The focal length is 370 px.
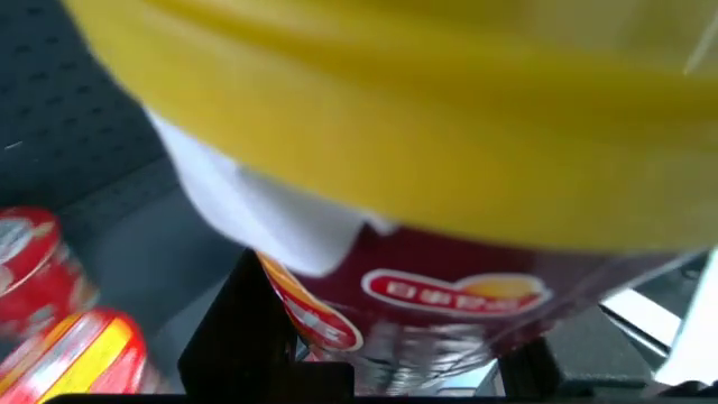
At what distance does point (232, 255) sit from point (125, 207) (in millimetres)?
135

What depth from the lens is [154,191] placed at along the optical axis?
0.434m

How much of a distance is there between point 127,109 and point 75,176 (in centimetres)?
8.3

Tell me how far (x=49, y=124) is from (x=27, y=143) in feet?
0.076

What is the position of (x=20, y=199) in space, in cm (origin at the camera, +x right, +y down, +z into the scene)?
(-30.1, -0.8, 32.2)

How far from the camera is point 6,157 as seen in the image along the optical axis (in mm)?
297

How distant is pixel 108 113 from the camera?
1.127 feet

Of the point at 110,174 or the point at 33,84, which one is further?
the point at 110,174

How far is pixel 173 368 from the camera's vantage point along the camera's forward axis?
32.2 centimetres

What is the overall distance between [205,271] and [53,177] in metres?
0.163

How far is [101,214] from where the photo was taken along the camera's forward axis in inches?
15.29

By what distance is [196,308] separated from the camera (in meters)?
0.362

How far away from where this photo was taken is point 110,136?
1.182 ft

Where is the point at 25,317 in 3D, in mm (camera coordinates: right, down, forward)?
(-249, 82, 270)

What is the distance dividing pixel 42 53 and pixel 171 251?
0.688 ft

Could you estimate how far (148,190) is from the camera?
42.8 cm

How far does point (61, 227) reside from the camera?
356 millimetres

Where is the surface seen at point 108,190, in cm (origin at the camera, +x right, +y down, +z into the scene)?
(-27.2, -1.9, 39.4)

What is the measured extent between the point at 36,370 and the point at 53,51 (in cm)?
23.5
